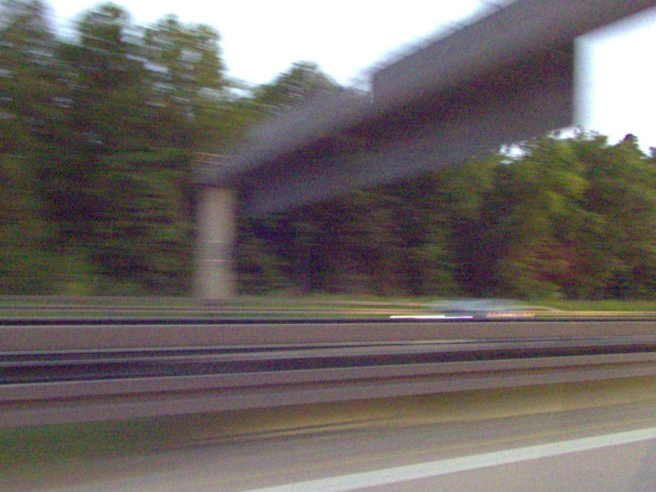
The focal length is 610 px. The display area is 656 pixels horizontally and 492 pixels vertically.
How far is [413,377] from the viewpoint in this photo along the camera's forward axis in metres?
6.54

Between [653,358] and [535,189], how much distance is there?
5571cm

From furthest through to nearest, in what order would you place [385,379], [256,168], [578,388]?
[256,168] > [578,388] > [385,379]

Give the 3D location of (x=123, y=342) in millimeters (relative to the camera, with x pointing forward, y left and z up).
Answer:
(4865, 1709, -773)

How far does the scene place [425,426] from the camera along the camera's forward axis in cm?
680

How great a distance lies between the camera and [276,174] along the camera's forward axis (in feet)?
93.8

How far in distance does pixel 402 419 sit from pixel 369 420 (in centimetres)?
43

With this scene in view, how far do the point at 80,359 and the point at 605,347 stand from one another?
24.1 feet

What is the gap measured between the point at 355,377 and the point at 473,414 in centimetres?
208

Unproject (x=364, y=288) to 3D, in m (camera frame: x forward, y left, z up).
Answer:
(52.31, -3.02, -3.50)

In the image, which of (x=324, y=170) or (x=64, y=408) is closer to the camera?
(x=64, y=408)

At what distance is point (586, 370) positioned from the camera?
8166 mm

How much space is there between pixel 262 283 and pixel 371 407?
43.4m

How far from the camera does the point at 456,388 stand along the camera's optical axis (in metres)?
6.72

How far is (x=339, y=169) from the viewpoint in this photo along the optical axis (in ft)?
78.9

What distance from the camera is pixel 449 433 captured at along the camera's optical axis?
6.56 metres

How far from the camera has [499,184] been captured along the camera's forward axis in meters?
69.9

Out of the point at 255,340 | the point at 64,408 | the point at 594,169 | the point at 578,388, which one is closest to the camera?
the point at 64,408

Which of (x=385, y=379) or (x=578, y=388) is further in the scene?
(x=578, y=388)

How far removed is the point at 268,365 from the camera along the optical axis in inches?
236

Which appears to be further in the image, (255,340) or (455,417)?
(455,417)

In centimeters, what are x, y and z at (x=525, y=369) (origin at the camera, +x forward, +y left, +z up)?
(761, -237, -146)

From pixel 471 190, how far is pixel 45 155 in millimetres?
34926
